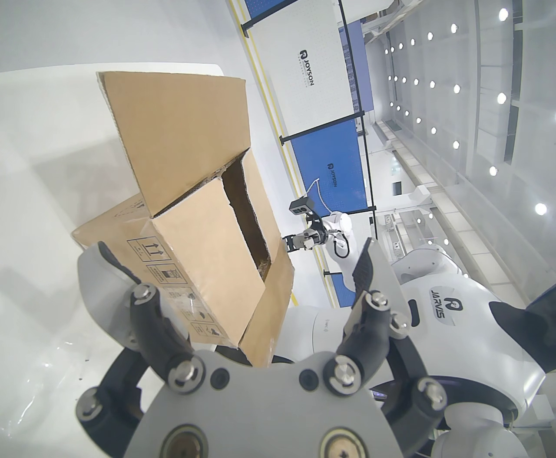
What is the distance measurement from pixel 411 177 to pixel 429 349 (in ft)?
23.818

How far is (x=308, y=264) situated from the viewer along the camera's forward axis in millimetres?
3681

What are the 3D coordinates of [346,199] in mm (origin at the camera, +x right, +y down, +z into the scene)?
(1305, -541, 3322)

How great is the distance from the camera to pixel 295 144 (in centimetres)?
306.9

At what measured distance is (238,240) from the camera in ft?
1.109

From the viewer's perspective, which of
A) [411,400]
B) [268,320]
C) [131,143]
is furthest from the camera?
[268,320]

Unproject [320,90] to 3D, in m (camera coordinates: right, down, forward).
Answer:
(0.694, -1.788, 2.549)

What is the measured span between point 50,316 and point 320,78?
10.289 ft

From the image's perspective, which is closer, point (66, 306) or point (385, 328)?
point (385, 328)

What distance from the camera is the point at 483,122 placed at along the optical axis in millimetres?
4051

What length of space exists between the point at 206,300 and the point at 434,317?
44.5 centimetres

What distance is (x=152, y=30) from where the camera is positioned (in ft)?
3.925

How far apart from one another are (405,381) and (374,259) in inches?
2.21

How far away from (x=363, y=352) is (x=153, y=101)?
23.6 cm

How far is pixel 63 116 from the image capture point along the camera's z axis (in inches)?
10.51

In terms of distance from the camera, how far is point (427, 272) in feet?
1.834

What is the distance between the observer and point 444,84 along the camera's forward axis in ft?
15.493

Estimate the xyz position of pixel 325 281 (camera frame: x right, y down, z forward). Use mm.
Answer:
(1207, 966, 4142)

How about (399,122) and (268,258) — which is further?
(399,122)

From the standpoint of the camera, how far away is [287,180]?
323.9cm

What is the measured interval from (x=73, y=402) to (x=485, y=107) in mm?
6678

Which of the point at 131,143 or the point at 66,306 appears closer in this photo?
the point at 131,143

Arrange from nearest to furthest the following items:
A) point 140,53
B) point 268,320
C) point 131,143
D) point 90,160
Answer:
point 131,143 < point 90,160 < point 268,320 < point 140,53
